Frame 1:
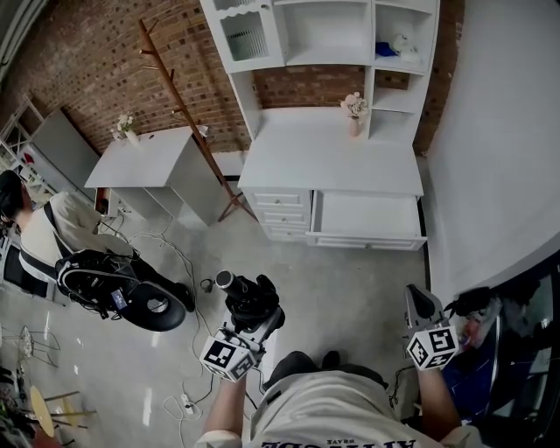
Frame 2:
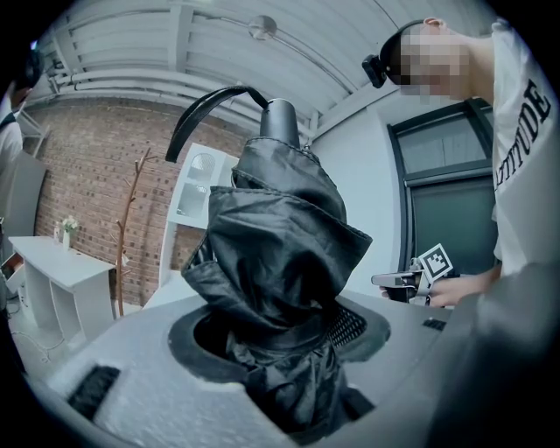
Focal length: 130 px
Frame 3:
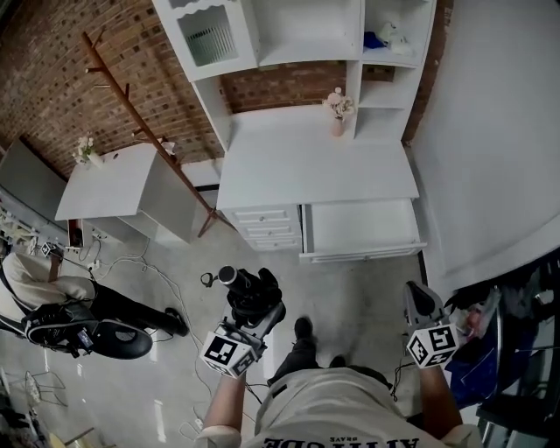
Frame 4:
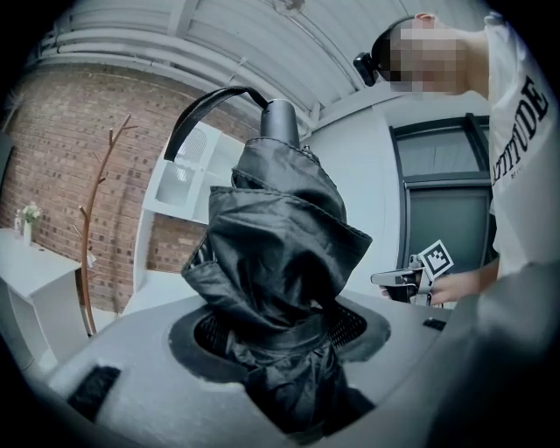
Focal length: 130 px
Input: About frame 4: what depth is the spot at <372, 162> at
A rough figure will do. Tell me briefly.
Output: It's 0.95 meters away.
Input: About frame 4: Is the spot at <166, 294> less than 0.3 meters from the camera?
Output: nope
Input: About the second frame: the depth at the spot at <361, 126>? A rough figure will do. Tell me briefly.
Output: About 1.05 meters.
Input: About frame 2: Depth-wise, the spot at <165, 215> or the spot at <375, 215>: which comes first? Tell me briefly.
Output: It's the spot at <375, 215>.
